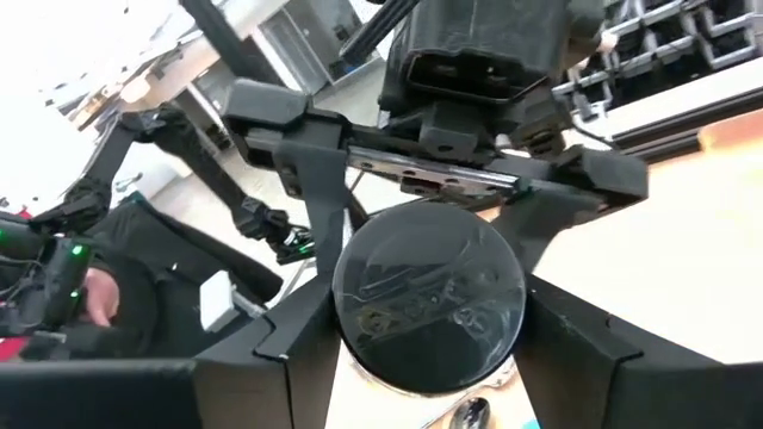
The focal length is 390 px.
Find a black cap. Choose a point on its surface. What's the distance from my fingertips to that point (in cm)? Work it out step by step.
Where the fingertips would meet: pixel (420, 282), depth ≈ 10.9 cm
Black cap: pixel (429, 299), depth ≈ 8.6 cm
Ahead = object depth - fingertip depth = 8.6 - 10.9 = -2.3 cm
Right of the fingertips ≈ 0.0 cm
Down from the fingertips ≈ 0.0 cm
Distance = √(ahead² + right² + down²) = √((-2.3)² + 0.0² + 0.0²) = 2.3 cm
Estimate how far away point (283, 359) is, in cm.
6.0
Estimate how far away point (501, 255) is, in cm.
8.9
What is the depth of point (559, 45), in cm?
12.0
